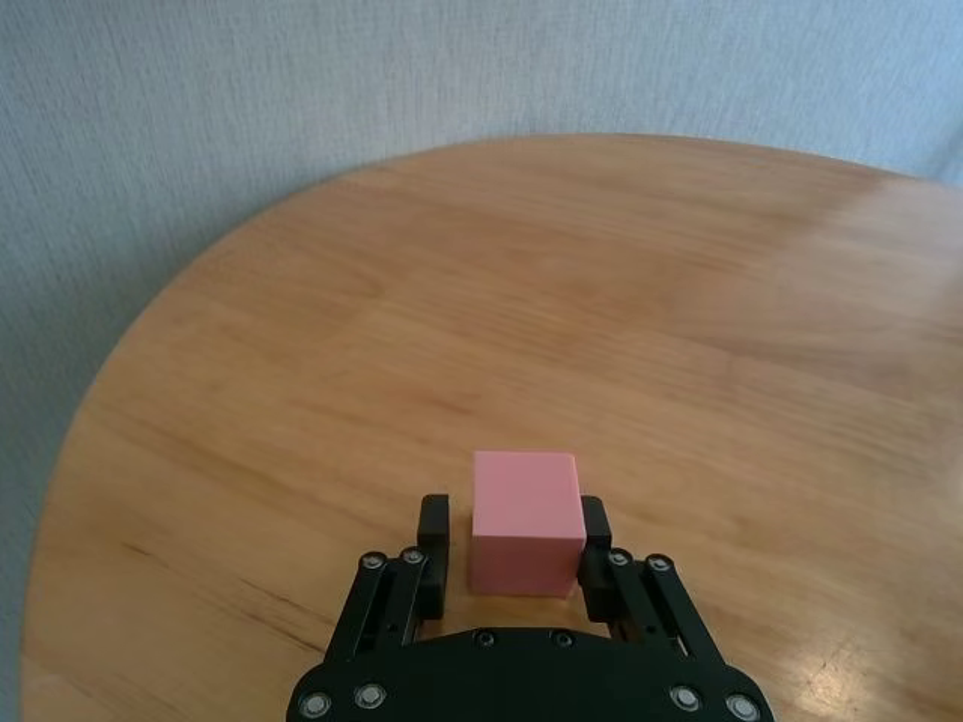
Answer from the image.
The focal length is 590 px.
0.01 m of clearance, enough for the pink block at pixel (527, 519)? no
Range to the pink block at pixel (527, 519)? Somewhere near 0.154 m.
